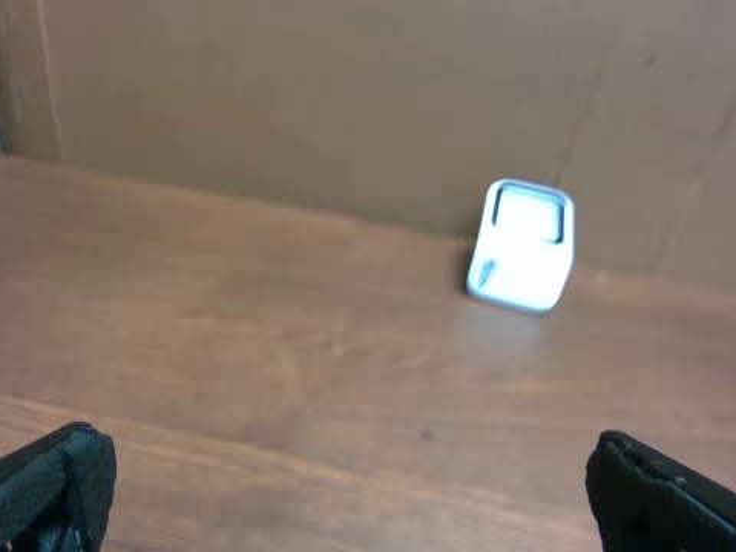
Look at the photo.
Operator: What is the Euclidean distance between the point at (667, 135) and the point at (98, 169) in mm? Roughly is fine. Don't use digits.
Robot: Seven hundred fourteen millimetres.
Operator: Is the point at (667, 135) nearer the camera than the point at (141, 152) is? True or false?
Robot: True.
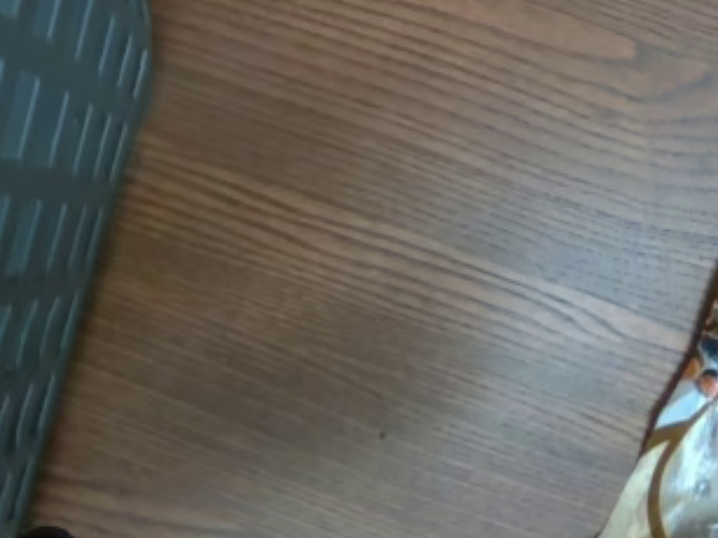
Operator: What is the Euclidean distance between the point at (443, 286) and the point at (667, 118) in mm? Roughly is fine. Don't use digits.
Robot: One hundred thirty-six millimetres.
